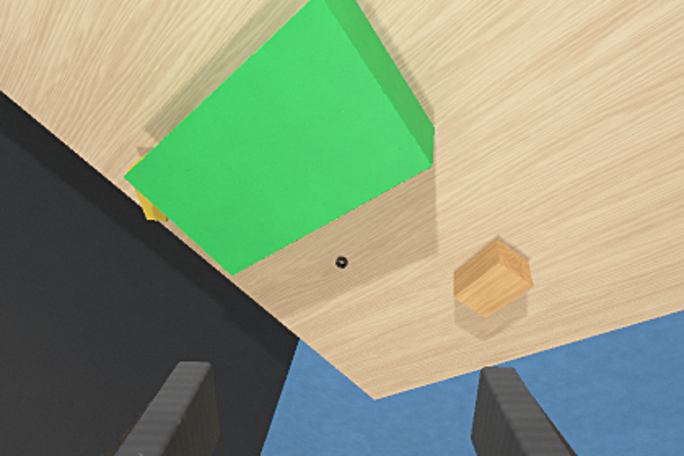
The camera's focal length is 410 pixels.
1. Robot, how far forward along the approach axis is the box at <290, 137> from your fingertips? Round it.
24cm
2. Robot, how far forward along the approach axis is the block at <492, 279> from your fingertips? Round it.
30cm
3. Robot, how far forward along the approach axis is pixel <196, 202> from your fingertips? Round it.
29cm
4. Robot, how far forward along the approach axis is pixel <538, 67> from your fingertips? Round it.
27cm
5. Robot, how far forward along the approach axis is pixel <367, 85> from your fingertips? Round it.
22cm
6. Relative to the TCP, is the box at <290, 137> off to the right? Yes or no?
no
